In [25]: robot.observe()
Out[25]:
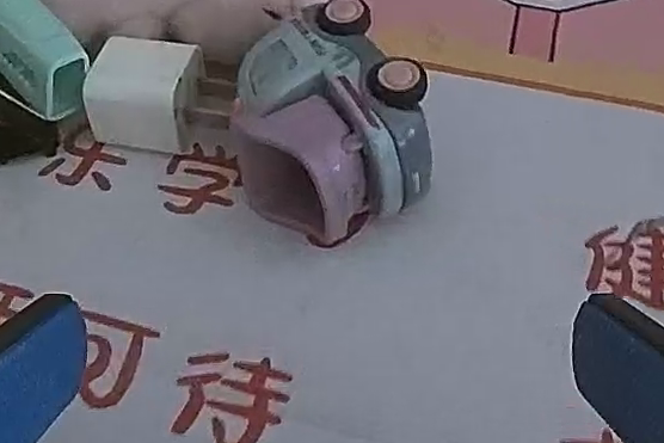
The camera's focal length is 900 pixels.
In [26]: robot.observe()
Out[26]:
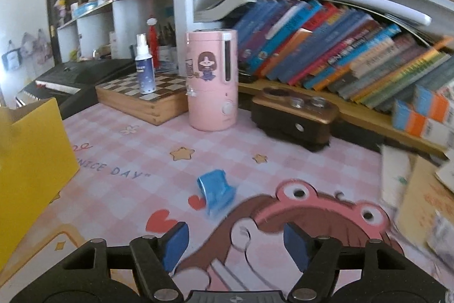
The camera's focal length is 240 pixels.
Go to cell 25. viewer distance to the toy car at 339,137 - 8.6 inches
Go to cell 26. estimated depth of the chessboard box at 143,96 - 15.9 inches
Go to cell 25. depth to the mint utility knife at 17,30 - 9.8 inches
